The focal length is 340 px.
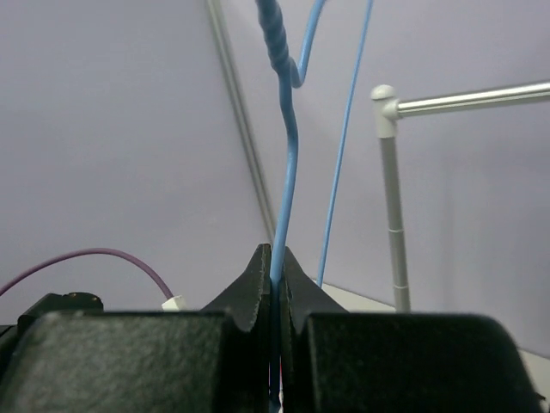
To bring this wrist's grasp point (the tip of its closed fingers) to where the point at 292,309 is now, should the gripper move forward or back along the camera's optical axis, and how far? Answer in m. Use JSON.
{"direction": "back", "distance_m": 0.068}

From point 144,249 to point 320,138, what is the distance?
51.7 cm

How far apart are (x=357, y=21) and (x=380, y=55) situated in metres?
0.078

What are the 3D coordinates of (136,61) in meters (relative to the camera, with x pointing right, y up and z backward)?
(-0.331, 0.345, -0.776)

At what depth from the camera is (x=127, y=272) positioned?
0.822m

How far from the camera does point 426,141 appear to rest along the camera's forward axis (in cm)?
62.2

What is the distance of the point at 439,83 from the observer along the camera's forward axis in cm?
56.3

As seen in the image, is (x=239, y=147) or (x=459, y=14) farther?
(x=239, y=147)

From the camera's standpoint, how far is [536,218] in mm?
541

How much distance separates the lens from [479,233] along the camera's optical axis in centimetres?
62.1

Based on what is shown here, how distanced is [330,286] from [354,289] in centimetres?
9.3

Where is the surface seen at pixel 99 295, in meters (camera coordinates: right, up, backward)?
(-0.421, -0.200, -0.783)

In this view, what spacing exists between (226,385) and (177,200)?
891mm

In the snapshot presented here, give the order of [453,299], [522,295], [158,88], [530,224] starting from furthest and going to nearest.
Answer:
[158,88] → [453,299] → [522,295] → [530,224]

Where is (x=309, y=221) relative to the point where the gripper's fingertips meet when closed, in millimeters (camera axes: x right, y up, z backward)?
(91, -13, -814)

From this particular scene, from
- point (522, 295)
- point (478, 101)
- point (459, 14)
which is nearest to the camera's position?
point (478, 101)

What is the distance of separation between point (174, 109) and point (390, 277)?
685 millimetres

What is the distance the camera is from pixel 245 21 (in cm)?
82.6

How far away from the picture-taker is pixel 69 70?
692mm

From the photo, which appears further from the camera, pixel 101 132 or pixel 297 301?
pixel 101 132

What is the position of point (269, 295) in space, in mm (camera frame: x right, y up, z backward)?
(-3, -24, -94)

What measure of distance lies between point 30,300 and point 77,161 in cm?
30.8

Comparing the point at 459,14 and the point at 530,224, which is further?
the point at 530,224

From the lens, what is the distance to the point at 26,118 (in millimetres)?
654

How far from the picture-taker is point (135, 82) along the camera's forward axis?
0.780m

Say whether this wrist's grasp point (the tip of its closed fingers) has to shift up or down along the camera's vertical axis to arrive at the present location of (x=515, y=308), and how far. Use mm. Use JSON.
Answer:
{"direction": "down", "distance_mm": 166}

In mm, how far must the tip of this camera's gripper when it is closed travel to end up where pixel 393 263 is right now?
405
